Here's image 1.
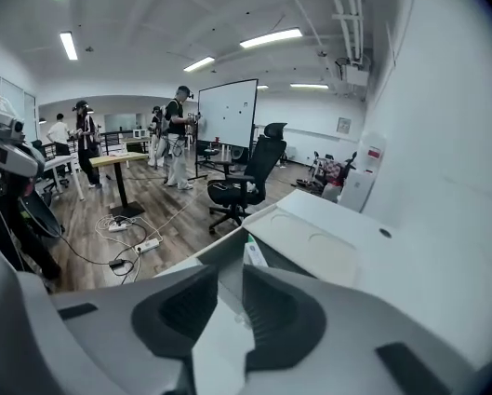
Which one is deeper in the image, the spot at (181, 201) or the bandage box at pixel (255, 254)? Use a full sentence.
Given the bandage box at pixel (255, 254) and the spot at (181, 201), the farther one from the lens is the spot at (181, 201).
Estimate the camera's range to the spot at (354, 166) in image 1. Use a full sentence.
The depth of the spot at (354, 166) in image 1 is 1.56 meters.
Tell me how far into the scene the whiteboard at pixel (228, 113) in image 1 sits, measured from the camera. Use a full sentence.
The whiteboard at pixel (228, 113) in image 1 has a depth from the camera of 1.80 meters.
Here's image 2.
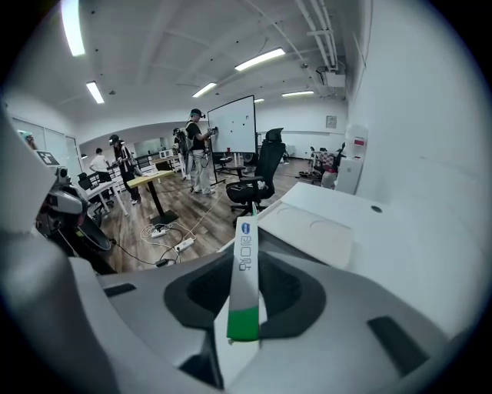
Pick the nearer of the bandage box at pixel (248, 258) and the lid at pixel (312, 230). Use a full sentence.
For the bandage box at pixel (248, 258) versus the lid at pixel (312, 230), closer to the camera is the bandage box.
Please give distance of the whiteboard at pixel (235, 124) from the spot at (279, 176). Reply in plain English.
Straight-line distance, the whiteboard at pixel (235, 124) to the spot at (279, 176): 1.94 meters.
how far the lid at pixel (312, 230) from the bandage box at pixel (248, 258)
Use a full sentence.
The straight-line distance between the lid at pixel (312, 230) and the bandage box at pixel (248, 258) is 0.23 meters.
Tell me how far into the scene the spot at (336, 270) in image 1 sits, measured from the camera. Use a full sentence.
Measured from the camera, the spot at (336, 270) in image 1 is 0.22 meters away.
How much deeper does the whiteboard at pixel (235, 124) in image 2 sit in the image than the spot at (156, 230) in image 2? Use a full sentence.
Relative to the camera, the whiteboard at pixel (235, 124) in image 2 is deeper than the spot at (156, 230) in image 2 by 0.42 meters.
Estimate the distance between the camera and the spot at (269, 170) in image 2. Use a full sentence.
The spot at (269, 170) in image 2 sits 1.33 meters from the camera.
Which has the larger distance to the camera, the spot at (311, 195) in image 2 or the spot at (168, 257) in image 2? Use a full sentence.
Of the spot at (311, 195) in image 2 and the spot at (168, 257) in image 2, the more distant from the viewpoint is the spot at (168, 257) in image 2.
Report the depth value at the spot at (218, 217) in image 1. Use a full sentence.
In camera coordinates, the spot at (218, 217) in image 1 has a depth of 1.70 meters.
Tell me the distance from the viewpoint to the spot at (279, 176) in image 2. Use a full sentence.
Looking through the camera, the spot at (279, 176) in image 2 is about 3.21 meters away.
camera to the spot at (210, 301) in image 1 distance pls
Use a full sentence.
Along the camera's viewing axis, the spot at (210, 301) in image 1 is 0.09 meters out.
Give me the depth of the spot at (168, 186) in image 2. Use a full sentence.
In camera coordinates, the spot at (168, 186) in image 2 has a depth of 3.00 meters.
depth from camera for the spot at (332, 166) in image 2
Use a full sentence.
As far as I can tell, the spot at (332, 166) in image 2 is 2.00 meters from the camera.
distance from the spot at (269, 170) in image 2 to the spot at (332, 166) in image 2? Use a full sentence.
The direct distance between the spot at (269, 170) in image 2 and the spot at (332, 166) in image 2 works out to 1.66 meters.
